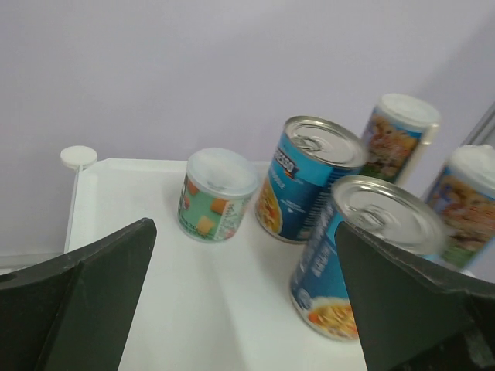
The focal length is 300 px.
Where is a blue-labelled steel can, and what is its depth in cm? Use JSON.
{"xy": [319, 152], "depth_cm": 27.5}
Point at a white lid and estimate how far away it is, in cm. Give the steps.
Pixel: (219, 171)
Edge pixels: (188, 161), (257, 184)
Apparent size = sqrt((257 - 188)^2 + (184 - 161)^2) = 73 px
Actual size: about 6.6 cm
Distance = focal length * actual size / apparent size = 300 * 6.6 / 73 = 27.1 cm
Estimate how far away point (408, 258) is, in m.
0.10
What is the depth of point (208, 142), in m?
0.52
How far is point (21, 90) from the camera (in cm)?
38.4
